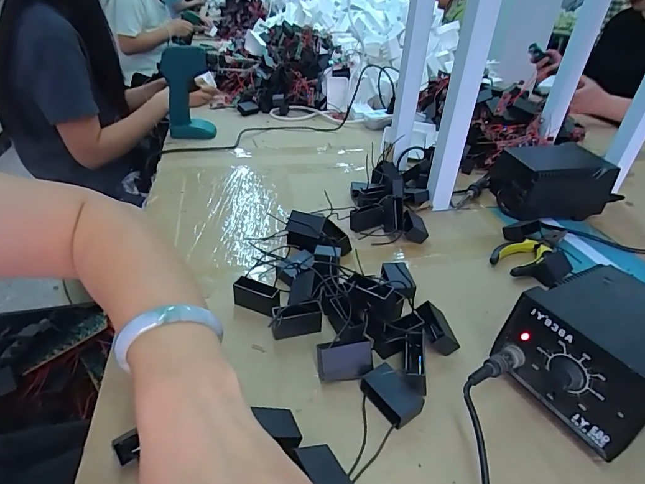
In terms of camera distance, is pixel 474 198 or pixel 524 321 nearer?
pixel 524 321

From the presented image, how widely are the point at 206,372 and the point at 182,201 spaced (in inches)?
17.71

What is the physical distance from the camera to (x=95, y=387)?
30.62 inches

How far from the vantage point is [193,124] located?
82.9cm

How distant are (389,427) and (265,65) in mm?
1010

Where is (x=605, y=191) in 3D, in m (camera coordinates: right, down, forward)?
(0.448, -0.080, 0.588)

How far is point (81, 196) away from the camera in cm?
29.4

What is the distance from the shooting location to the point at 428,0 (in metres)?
0.718

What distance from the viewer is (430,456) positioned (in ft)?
0.961

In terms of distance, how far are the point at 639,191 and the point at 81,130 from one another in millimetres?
1171

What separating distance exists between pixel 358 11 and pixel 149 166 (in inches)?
36.06

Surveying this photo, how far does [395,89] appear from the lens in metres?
1.006

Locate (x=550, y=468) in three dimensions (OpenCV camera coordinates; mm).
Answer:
(176, 175, 289)

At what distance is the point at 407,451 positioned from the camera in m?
0.295

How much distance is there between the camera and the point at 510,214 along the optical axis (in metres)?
0.610

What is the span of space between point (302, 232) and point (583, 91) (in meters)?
1.006

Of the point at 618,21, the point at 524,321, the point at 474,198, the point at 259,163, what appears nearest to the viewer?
the point at 524,321

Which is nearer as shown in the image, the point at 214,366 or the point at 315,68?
the point at 214,366

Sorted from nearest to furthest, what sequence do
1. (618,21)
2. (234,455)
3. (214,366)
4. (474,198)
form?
(234,455) < (214,366) < (474,198) < (618,21)

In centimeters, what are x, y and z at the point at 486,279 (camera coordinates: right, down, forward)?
(20.9, 4.7, 47.8)

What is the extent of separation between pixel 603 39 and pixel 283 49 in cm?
107.3

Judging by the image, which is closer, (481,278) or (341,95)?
(481,278)

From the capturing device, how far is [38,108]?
2.778 feet
